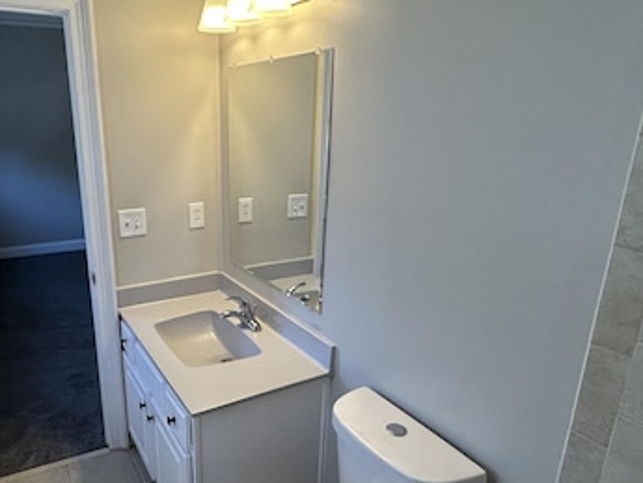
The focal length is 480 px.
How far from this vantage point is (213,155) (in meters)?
2.16

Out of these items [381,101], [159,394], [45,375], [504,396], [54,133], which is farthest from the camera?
[54,133]

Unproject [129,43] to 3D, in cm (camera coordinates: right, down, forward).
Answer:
(-78, -79, 184)

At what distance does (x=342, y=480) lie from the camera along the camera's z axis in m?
1.37

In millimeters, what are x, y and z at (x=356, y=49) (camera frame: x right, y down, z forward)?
(82, -539, 1409)

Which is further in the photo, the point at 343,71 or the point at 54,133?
the point at 54,133

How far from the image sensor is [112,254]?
77.7 inches

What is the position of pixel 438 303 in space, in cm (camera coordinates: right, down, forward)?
(28, 16, 128)

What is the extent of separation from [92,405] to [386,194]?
84.5 inches

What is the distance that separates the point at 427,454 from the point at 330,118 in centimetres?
99

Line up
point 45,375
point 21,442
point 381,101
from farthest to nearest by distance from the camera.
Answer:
point 45,375 → point 21,442 → point 381,101

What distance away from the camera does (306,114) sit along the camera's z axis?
1622 mm

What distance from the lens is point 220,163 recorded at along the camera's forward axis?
2.17 metres

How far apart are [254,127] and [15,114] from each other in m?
4.27

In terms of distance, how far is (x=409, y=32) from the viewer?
4.12 feet

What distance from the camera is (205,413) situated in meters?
1.39

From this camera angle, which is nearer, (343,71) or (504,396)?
(504,396)

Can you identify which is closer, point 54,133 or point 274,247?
point 274,247

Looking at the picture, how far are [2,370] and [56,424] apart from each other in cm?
78

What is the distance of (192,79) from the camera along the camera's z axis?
79.6 inches

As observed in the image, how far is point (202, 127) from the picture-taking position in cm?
210

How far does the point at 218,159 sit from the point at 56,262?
12.6 ft

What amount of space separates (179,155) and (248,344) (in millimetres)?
881
